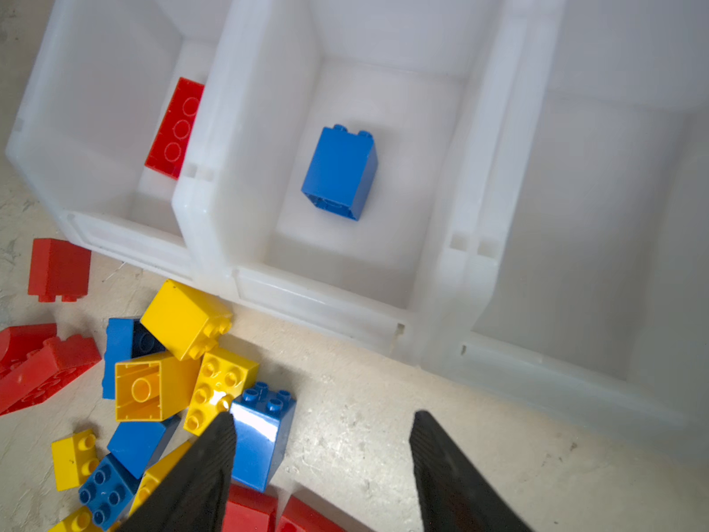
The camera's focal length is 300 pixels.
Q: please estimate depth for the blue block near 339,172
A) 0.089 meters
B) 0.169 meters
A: B
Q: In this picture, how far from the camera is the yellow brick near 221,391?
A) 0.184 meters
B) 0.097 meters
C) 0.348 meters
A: A
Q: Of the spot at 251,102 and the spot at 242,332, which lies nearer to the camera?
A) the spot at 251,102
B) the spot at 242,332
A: A
